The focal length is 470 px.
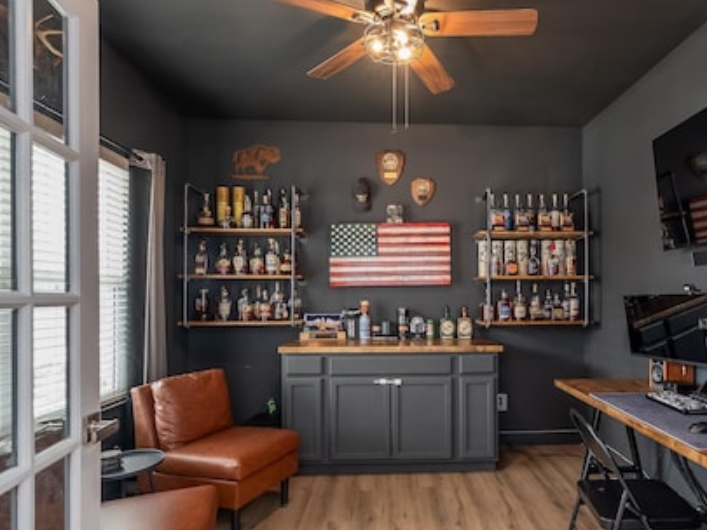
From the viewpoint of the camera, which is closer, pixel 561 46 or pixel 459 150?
pixel 561 46

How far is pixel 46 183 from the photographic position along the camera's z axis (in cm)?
112

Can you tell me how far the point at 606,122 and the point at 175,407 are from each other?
11.9 feet

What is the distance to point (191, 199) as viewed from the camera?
4026mm

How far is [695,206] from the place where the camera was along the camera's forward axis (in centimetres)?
217

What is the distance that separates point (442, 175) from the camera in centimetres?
400

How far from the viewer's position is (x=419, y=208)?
4015 millimetres

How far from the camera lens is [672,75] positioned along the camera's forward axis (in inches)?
103

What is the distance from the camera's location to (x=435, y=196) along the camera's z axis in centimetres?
401

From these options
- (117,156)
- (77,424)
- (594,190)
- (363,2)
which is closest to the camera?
(77,424)

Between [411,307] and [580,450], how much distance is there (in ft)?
6.04

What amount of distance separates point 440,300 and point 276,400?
5.29 feet

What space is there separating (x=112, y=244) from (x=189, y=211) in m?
0.99

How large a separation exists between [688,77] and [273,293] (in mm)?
3237

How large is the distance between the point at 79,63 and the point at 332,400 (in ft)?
8.46

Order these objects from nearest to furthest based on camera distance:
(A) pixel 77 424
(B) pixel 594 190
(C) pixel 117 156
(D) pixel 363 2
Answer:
1. (A) pixel 77 424
2. (D) pixel 363 2
3. (C) pixel 117 156
4. (B) pixel 594 190

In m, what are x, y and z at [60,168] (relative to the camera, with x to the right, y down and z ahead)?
(-0.64, -0.21, 1.15)

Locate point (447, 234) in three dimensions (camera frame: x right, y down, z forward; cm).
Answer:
(82, -25, 393)

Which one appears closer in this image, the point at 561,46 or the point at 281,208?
the point at 561,46

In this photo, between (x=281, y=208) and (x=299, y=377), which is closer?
(x=299, y=377)

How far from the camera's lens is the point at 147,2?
254 cm

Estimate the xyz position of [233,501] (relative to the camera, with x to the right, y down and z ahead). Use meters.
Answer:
(-0.62, 1.25, 2.47)

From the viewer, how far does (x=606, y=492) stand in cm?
188
